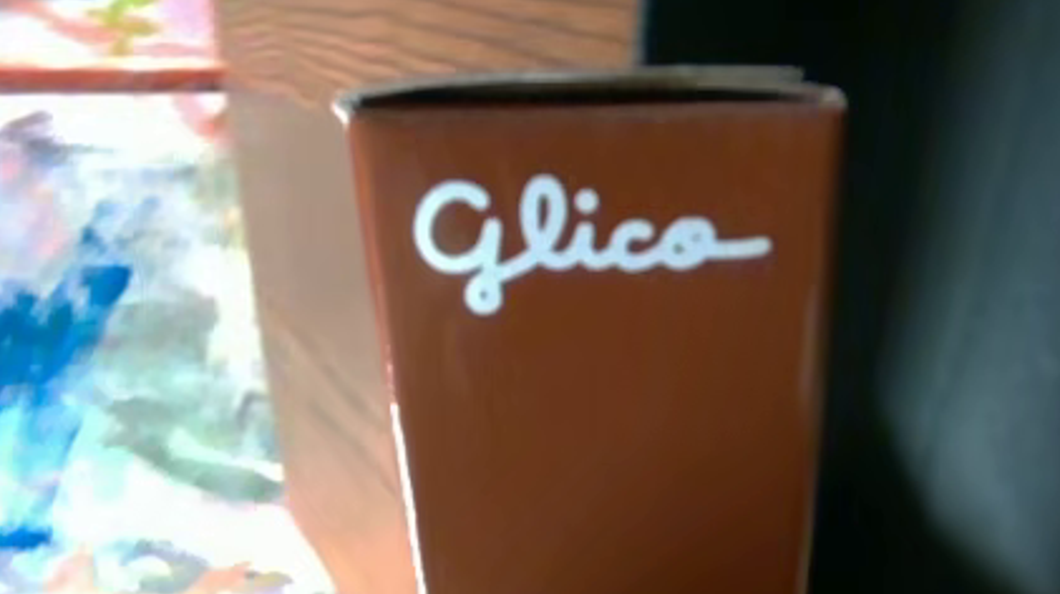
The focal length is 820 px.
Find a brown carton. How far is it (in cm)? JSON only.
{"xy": [597, 210], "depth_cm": 5.0}
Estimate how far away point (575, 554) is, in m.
0.059
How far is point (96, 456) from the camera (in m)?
1.035
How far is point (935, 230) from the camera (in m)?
0.174
